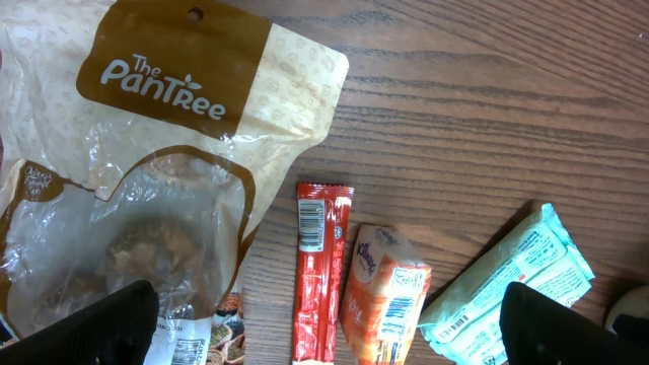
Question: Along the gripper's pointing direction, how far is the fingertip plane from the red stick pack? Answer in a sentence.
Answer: The axial distance from the jaws to the red stick pack is 101 millimetres.

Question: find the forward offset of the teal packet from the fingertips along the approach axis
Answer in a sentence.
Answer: Projected onto the approach axis, the distance from the fingertips to the teal packet comes to 108 millimetres.

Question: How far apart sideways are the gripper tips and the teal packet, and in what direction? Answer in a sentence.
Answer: For the fingers to line up with the teal packet, the hand should shift 145 millimetres to the right.

